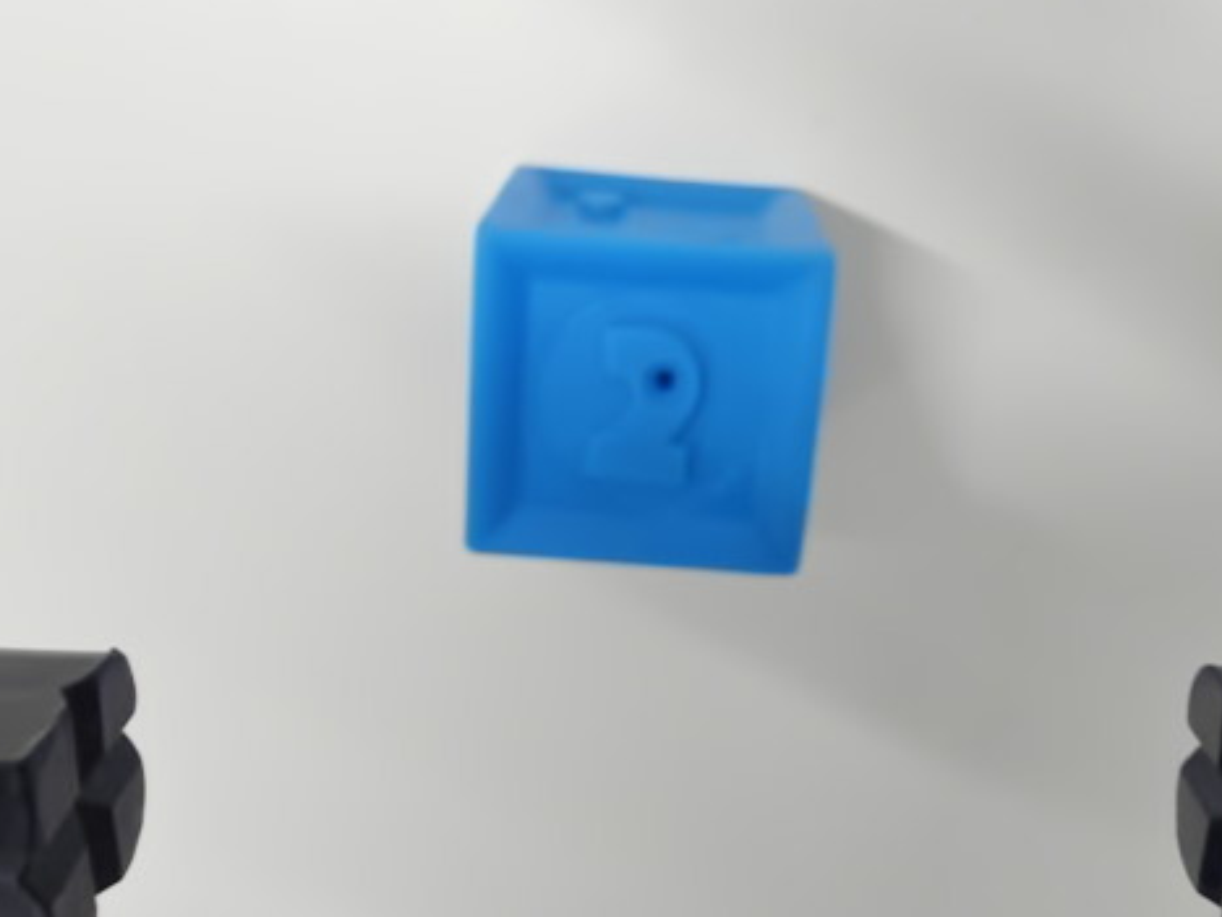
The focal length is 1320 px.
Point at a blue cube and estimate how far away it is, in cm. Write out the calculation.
Pixel: (654, 314)
Edge pixels: (472, 356), (821, 384)
Apparent size = √((821 − 472)² + (384 − 356)²) = 350 px
Actual size ≈ 5.2 cm
Distance = focal length × actual size ÷ apparent size = 1320 × 5.2 ÷ 350 = 19.6 cm
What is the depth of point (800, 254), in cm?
19.5
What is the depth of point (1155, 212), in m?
0.244
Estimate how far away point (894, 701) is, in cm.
27.1
